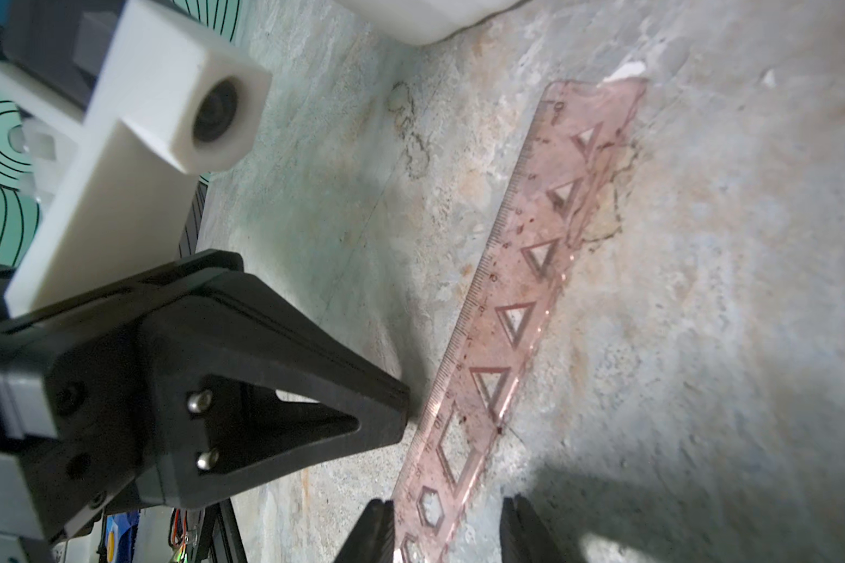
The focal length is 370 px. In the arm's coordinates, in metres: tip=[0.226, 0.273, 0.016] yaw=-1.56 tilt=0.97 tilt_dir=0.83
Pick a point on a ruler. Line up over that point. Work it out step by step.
Ruler: at (585, 113)
Spot straight below the gripper: (487, 499)
Gap right in the image ~ 0.034 m
Gap up in the image ~ 0.098 m
Image right, in the arm's axes = (cos(yaw), sin(yaw)) = (cos(-1.56), sin(-1.56)) = (0.011, -1.000)
Image up, in the arm's axes = (-sin(yaw), cos(yaw)) = (1.000, 0.011)
Move = gap right * image right + gap up * image up = 0.034 * (0.011, -1.000) + 0.098 * (1.000, 0.011) = (0.098, -0.033) m
Target = tip + move = (0.226, 0.273) + (0.098, -0.033) = (0.324, 0.240) m
Distance to move = sqrt(0.098**2 + (-0.033)**2) = 0.103 m
Lined up before the move (within 0.02 m)? 0.103 >= 0.02, so no
